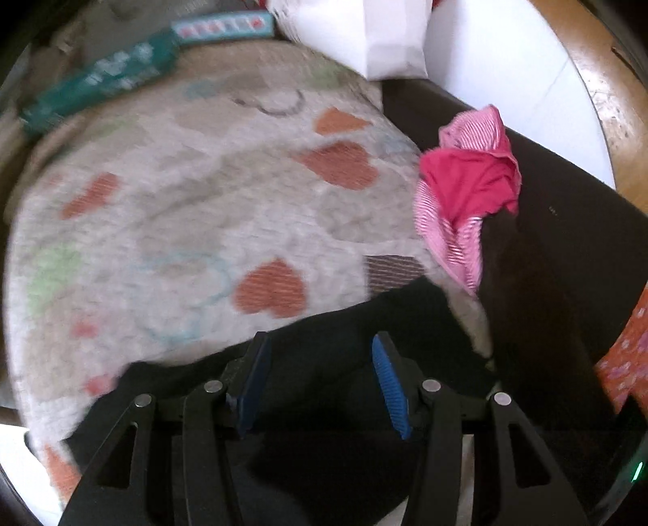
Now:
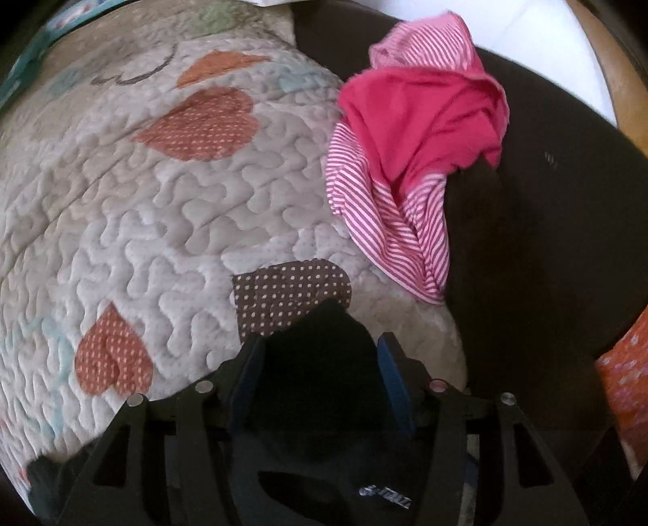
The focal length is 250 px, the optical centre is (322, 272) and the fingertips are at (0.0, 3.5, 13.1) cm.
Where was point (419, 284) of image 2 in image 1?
[464, 282]
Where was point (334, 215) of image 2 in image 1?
[419, 235]
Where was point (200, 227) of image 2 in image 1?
[344, 225]
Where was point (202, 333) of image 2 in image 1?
[346, 283]
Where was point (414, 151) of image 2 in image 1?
[465, 203]
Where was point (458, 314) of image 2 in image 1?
[486, 302]
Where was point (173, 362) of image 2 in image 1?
[323, 297]
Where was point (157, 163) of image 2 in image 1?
[315, 181]
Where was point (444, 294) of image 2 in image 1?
[478, 289]
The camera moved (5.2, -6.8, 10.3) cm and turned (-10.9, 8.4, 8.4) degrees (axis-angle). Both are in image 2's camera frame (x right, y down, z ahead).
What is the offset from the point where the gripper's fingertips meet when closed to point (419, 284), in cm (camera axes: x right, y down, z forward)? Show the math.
Match in image 1: (464, 282)
Lens distortion: large, but it has little effect on this depth
Corrected for the turn = (464, 282) rotated by (10.9, -8.4, -8.4) degrees = (418, 218)
Shift in y = 218 - 284 = -66 px
Pixels from centre = 218 - 272 = -54 px
Depth = (focal length · move down - pixels from centre · move ahead) / shift = (250 · (-6.8) - (-54) · 10.3) / (-66) = (-1700 - (-556.2)) / (-66) = -1143.8 / (-66) = 17.3 cm
Right of the camera ≈ 7.1 cm
Down from the camera ≈ 0.9 cm
From the fingertips = (right, down, depth) - fingertips = (7.1, 0.9, 17.3) - (0.0, 3.5, 13.1) = (7.1, -2.6, 4.2) cm
Is that point where the fingertips would close? no
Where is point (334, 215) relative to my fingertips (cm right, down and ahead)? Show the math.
Match in image 1: (419, 235)
Lens distortion: too large to triangulate
Depth ≈ 16.5 cm
Right of the camera = (x - centre x) · depth / focal length = (334 - 322) · 16.5 / 250 = 0.8 cm
Down from the camera = (y - centre y) · depth / focal length = (215 - 272) · 16.5 / 250 = -3.8 cm
From the fingertips = (right, down, depth) - fingertips = (0.8, -3.8, 16.5) - (0.0, 3.5, 13.1) = (0.8, -7.3, 3.4) cm
Is that point where the fingertips would close? no
